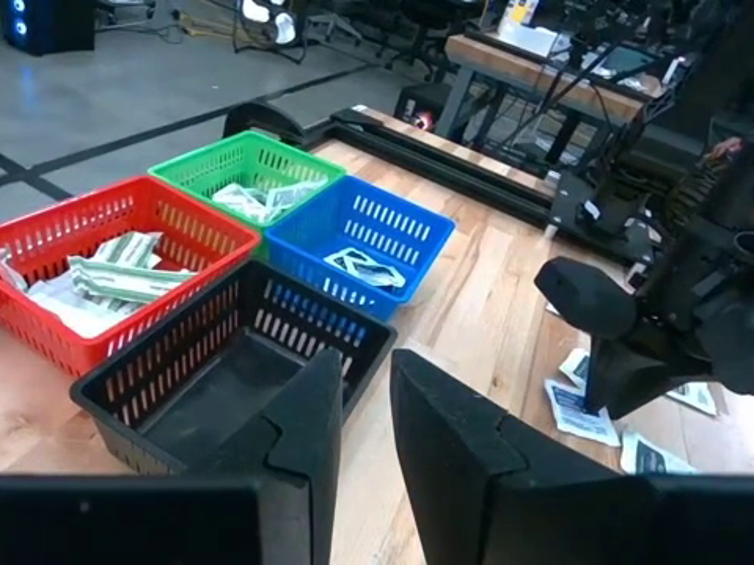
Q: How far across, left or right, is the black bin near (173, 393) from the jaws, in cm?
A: Left: 9.7 cm.
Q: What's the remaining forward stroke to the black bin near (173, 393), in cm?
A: 16.1 cm.
